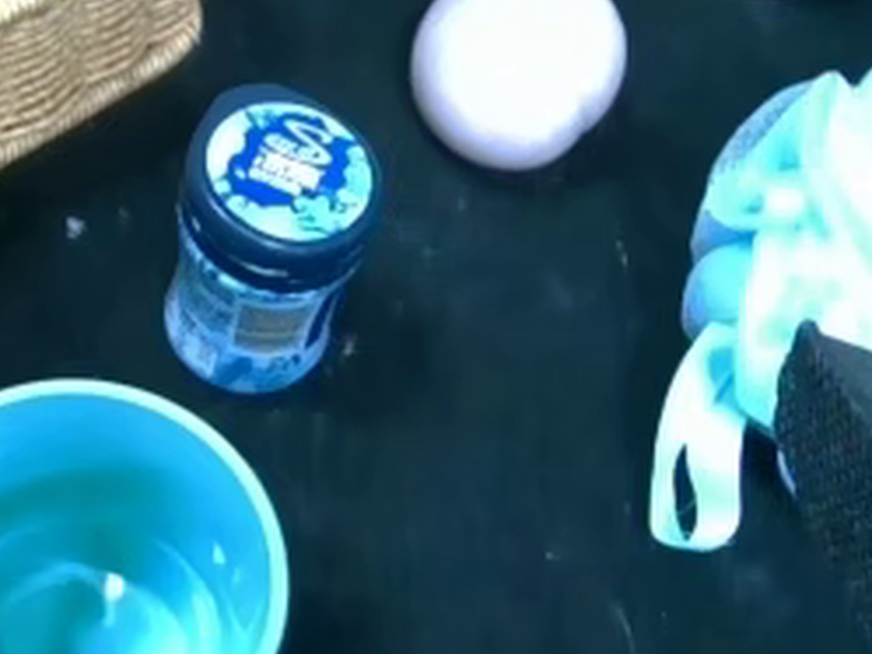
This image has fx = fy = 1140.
Q1. Width of the small blue-lidded jar please. Report lengths in cm.
A1. 4.5 centimetres

